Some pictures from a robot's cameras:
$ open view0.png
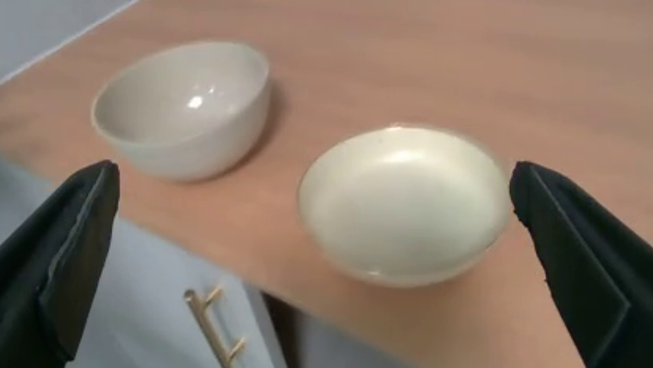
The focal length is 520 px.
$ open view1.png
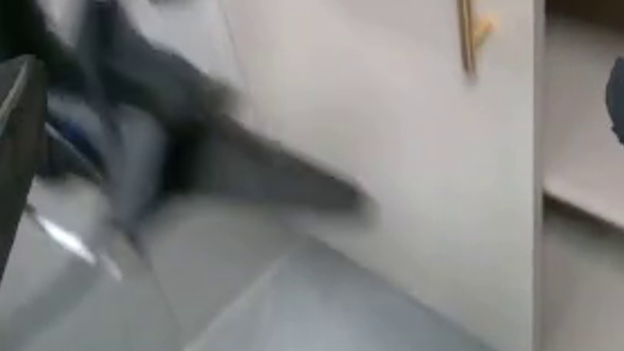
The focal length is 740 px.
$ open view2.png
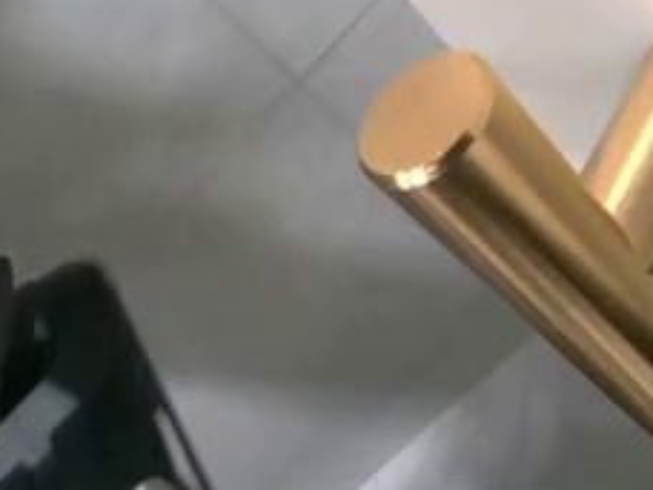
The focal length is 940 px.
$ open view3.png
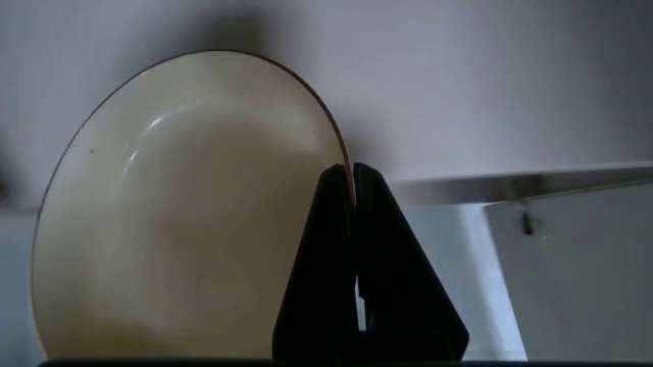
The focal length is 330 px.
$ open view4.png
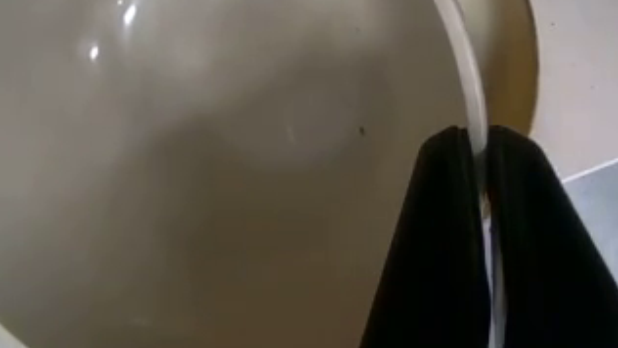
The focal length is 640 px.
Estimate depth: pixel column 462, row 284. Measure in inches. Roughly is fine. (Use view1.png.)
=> 35 inches or so.
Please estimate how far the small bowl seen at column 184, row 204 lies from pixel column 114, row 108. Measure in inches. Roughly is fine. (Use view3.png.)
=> I get 2 inches.
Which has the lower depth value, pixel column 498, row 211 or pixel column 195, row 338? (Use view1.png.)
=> That would be pixel column 498, row 211.
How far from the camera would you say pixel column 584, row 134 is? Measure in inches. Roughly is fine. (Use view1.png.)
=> Somewhere near 28 inches.
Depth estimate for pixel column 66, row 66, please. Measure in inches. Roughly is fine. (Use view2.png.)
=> 24 inches or so.
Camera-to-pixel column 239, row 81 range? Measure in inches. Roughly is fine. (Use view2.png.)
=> I'd say 26 inches.
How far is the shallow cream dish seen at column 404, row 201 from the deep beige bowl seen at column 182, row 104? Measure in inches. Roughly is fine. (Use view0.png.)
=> ~9 inches
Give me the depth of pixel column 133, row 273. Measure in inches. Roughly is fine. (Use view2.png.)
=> About 28 inches.
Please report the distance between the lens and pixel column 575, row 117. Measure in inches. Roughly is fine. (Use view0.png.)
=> It's about 17 inches away.
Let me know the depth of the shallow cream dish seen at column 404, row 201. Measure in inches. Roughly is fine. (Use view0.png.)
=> Its depth is about 15 inches.
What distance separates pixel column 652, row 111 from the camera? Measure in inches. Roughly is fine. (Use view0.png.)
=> Pixel column 652, row 111 sits about 17 inches away.
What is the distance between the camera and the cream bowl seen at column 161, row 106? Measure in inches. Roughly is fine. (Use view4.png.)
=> It's roughly 8 inches from the lens.
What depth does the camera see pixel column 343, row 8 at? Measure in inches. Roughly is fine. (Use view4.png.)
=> 7 inches, roughly.
